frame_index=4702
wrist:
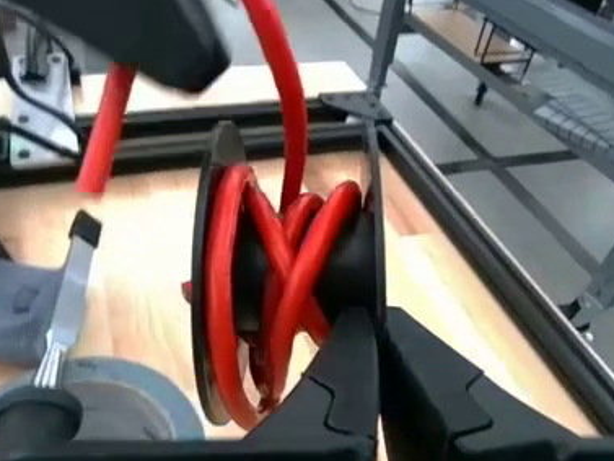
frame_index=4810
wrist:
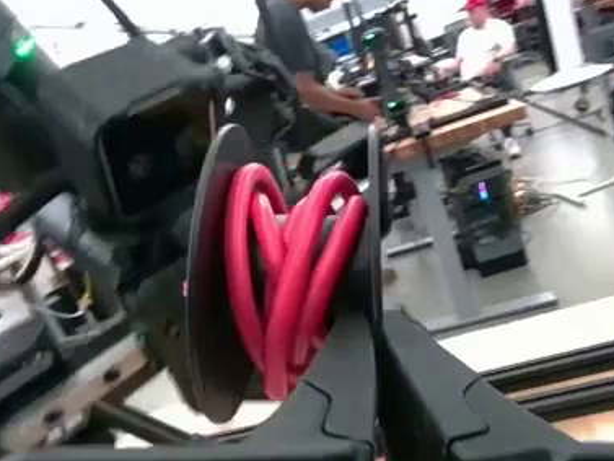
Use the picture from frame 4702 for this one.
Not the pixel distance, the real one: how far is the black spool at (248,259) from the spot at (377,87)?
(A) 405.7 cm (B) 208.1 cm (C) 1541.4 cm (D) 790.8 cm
(B) 208.1 cm
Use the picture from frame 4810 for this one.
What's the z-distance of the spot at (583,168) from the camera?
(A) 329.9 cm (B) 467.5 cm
(A) 329.9 cm
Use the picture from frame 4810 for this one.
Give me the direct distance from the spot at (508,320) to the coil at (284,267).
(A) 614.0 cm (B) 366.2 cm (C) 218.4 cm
(C) 218.4 cm
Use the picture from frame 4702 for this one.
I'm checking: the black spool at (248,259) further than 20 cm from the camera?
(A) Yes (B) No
(B) No
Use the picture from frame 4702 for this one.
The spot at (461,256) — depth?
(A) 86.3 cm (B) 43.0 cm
(B) 43.0 cm
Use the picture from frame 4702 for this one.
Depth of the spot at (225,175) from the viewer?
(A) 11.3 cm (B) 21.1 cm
(A) 11.3 cm
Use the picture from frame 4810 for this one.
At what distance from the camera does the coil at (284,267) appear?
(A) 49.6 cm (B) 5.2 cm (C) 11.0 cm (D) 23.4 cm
(C) 11.0 cm
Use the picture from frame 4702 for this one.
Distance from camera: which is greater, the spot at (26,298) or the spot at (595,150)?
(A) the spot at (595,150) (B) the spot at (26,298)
(A) the spot at (595,150)
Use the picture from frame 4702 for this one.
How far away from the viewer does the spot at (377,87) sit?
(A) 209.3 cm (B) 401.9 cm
(A) 209.3 cm
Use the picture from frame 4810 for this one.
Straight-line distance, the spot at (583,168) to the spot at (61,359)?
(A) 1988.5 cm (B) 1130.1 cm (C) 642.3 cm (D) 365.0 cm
(D) 365.0 cm
